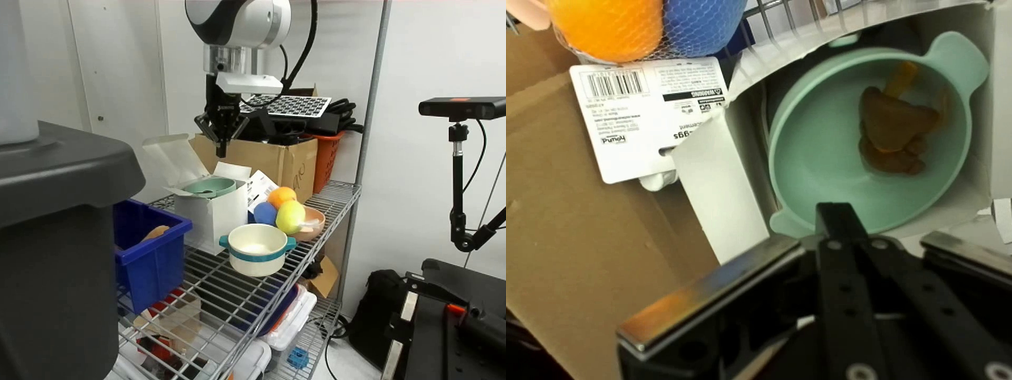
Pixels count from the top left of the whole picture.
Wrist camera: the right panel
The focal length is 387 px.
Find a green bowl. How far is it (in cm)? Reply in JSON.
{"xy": [821, 169], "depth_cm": 27.7}
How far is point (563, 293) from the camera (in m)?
0.200
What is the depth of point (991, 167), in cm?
22.7
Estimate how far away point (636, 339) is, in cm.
8.5
